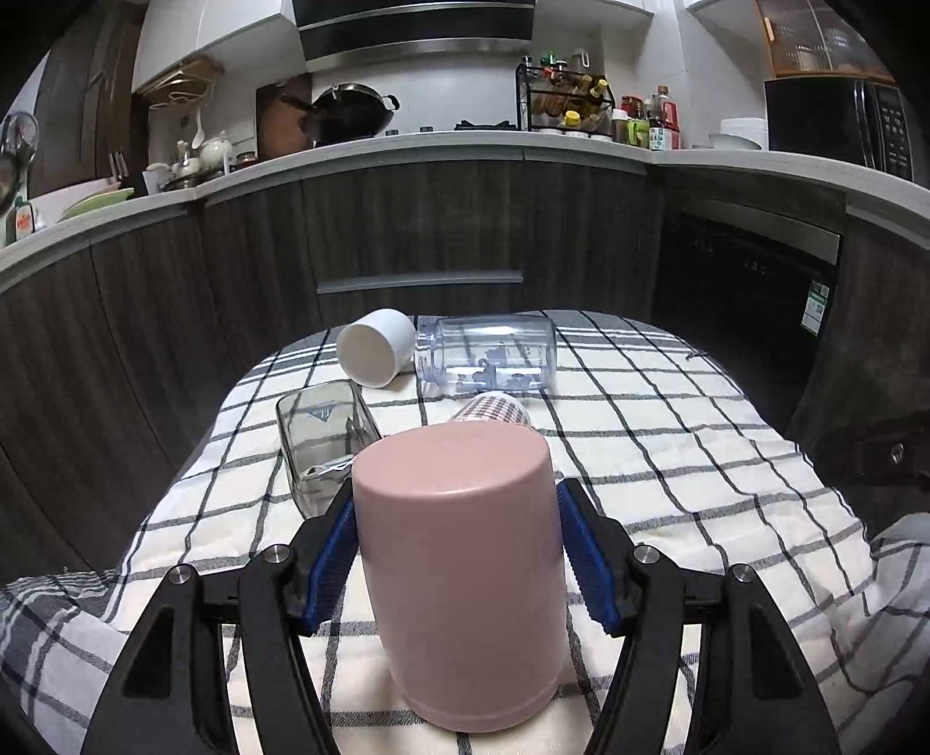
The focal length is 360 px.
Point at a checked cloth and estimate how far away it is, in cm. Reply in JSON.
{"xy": [669, 449], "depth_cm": 25.3}
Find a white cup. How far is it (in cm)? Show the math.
Position in the image: (372, 347)
Edge pixels: (362, 318), (394, 377)
Size in pixels = √((394 - 362)² + (377 - 318)²) = 67 px
Actual size ≈ 6.3 cm
Depth = focal length × actual size / size in pixels = 360 × 6.3 / 67 = 33.9 cm
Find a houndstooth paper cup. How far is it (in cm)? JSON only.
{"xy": [495, 405], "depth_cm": 22.3}
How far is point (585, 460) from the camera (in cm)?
25.3
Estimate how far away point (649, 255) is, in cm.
89.2
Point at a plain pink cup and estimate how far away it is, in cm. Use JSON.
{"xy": [457, 509], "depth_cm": 7.8}
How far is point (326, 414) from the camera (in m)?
0.212
